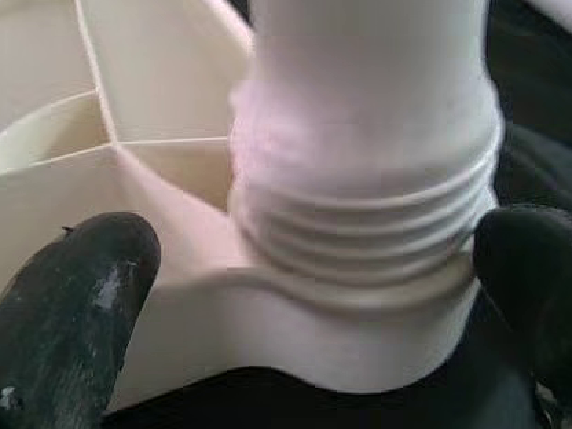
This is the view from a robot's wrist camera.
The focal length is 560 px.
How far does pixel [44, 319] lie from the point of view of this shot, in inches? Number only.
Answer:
2.5
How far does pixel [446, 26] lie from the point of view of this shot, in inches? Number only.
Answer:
3.0
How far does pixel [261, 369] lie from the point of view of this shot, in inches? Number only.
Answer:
4.9
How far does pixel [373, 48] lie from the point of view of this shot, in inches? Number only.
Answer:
3.0
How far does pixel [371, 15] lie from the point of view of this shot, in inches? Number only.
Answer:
2.9
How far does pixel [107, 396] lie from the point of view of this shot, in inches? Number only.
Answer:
2.8
